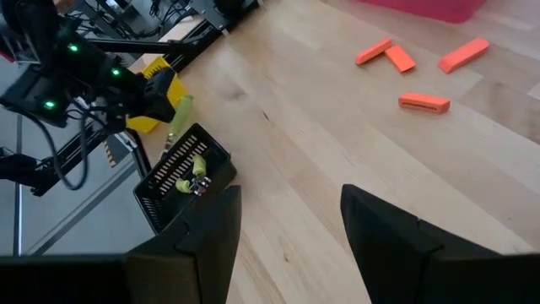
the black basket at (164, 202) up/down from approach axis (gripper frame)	19.4 centimeters down
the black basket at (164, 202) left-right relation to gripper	left
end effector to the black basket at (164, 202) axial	31.3 centimeters
